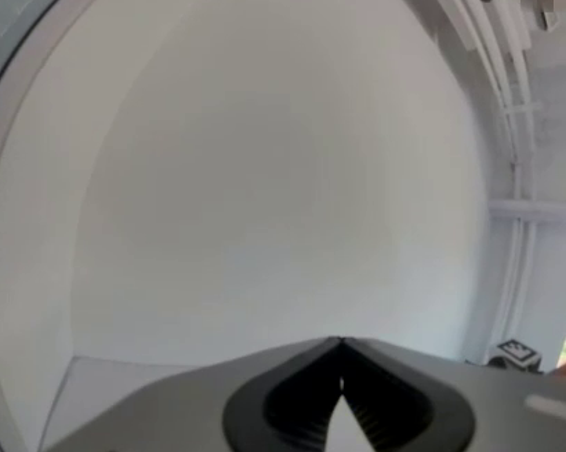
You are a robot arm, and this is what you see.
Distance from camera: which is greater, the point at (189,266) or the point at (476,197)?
The point at (476,197).
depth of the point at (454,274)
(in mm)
967 millimetres.
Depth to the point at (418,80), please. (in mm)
735 millimetres.
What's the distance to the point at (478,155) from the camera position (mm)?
1084 millimetres.
